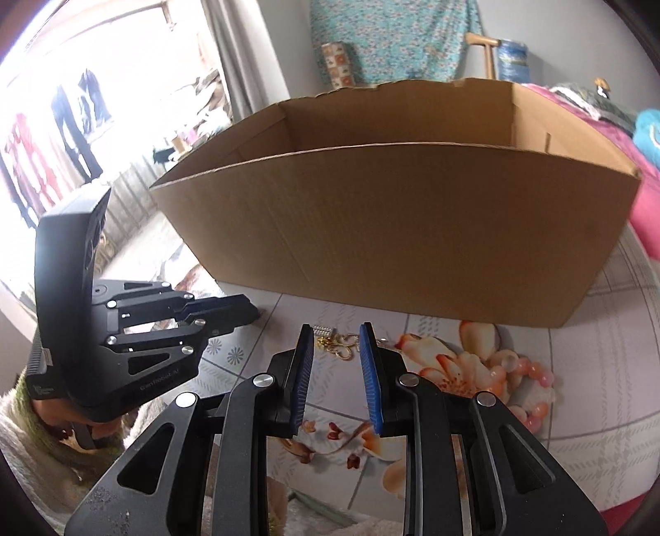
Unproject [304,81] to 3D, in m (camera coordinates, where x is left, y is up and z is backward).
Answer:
(0.247, 1.448, -1.529)

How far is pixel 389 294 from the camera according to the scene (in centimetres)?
16.5

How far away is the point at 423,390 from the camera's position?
0.078m

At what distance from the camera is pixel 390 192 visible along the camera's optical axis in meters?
0.103

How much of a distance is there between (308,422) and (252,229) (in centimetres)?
13.1

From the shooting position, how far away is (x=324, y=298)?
0.200 meters

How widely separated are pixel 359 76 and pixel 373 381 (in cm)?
229.0

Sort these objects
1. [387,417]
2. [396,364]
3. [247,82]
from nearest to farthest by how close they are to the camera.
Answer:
[387,417], [396,364], [247,82]

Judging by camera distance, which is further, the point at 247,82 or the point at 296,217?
the point at 247,82

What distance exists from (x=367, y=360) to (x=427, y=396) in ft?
0.102

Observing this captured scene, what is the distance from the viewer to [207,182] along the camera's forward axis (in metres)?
0.139

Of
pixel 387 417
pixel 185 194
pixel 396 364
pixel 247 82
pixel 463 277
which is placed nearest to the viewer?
pixel 387 417

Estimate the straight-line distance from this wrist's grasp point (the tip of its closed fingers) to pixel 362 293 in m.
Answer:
0.054

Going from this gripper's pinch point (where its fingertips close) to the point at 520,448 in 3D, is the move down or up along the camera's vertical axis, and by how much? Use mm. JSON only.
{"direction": "down", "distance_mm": 18}

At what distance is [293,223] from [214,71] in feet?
7.745

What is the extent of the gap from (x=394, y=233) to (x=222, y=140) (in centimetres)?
22.7

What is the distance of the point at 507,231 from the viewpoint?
93mm

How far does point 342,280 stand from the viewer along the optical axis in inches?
6.77

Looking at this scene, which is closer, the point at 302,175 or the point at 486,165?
the point at 486,165

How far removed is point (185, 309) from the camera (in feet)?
0.536

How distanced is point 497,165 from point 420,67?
2.114 m

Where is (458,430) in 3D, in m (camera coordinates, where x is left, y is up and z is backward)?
(-0.043, -0.055, -0.069)

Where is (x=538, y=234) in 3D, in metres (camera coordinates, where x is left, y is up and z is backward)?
(-0.091, 0.017, -0.086)

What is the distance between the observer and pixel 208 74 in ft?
4.931

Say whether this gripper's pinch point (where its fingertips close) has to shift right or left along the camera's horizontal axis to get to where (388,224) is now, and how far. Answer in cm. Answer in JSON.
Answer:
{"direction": "right", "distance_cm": 2.4}

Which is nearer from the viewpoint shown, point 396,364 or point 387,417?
point 387,417

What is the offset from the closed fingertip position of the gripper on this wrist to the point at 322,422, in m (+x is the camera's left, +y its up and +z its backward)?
(0.010, -0.056, -0.007)
